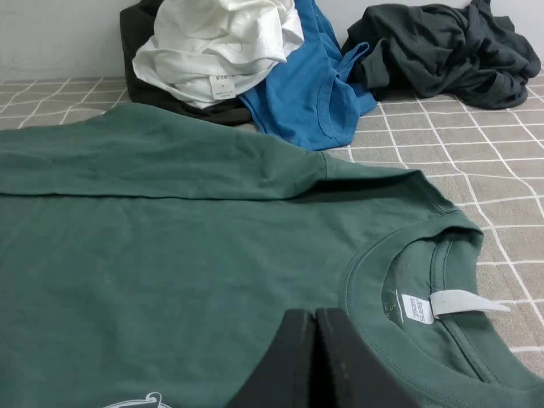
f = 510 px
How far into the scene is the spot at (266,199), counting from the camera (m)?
about 0.457 m

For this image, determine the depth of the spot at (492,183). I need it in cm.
about 44.5 cm

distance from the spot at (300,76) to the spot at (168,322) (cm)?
about 34.9 cm

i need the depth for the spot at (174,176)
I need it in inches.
about 19.3 in

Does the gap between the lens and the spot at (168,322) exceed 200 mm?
yes

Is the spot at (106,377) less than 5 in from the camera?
no

